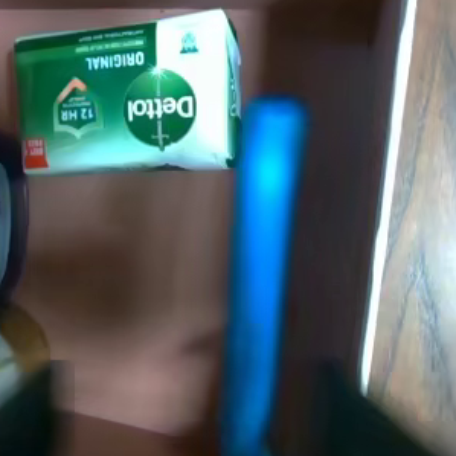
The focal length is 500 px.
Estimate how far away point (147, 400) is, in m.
0.23
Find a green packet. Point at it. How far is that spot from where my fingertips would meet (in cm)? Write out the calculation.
Where the fingertips would meet: at (170, 383), depth ~ 9.5 cm
Green packet: at (127, 87), depth ~ 18.3 cm
Forward = object depth - fingertip depth = 18.3 - 9.5 = 8.8 cm
Right of the fingertips ~ -1.7 cm
Down from the fingertips ~ -7.8 cm
Distance = sqrt(forward**2 + right**2 + down**2) = sqrt(8.8**2 + (-1.7)**2 + (-7.8)**2) = 11.9 cm
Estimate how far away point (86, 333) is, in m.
0.23
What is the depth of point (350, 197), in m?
0.19
